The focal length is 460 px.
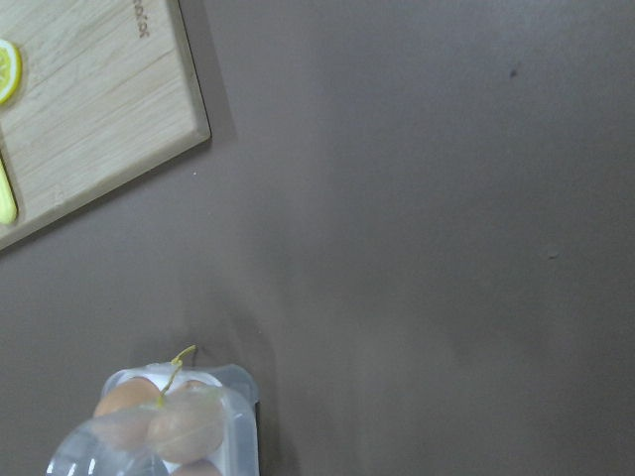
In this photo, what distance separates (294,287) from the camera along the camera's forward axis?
28.8cm

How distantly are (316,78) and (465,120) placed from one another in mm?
97

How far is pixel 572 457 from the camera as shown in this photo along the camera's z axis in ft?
0.71

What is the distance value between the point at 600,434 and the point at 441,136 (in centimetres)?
16.5

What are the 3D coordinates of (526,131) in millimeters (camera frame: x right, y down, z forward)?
(105, -53, 233)

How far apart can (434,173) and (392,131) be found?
0.115 ft

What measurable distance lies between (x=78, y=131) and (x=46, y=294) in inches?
5.68

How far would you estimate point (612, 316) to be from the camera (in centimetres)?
21.3

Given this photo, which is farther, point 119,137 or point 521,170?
point 119,137

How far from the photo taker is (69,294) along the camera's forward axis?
1.247 feet

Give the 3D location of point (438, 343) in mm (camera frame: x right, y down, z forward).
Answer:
(64, 58, 247)

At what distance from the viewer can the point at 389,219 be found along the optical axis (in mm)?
262

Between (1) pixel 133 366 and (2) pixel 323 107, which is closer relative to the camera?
(2) pixel 323 107

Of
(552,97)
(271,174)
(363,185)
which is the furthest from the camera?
(271,174)

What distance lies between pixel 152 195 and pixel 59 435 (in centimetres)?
21.9

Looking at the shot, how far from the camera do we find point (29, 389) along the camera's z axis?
1.309 ft

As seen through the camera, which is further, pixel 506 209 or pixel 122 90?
pixel 122 90

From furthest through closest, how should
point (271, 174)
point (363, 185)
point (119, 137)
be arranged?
point (119, 137), point (271, 174), point (363, 185)

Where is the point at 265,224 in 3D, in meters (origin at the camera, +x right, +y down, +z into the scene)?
(-0.035, -0.008, 0.299)

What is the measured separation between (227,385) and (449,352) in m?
0.13

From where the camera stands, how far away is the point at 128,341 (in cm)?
34.8

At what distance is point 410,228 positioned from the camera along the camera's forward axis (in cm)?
25.7

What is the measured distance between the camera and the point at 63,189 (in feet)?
1.19
